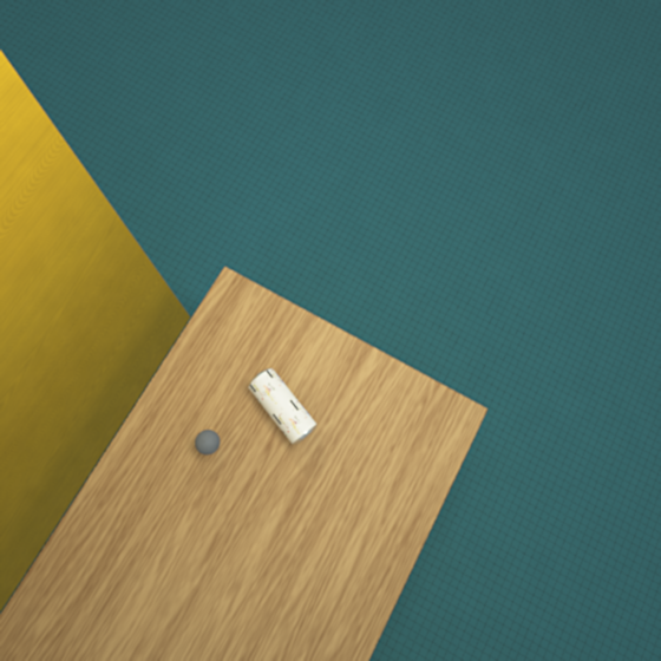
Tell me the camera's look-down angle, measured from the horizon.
75 deg
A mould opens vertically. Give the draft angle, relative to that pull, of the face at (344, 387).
90 deg
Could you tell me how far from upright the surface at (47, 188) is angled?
0 deg
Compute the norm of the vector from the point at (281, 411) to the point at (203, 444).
14.1 centimeters
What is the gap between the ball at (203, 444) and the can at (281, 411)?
9.0 centimeters
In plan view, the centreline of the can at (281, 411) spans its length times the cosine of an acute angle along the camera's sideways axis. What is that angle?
51 deg
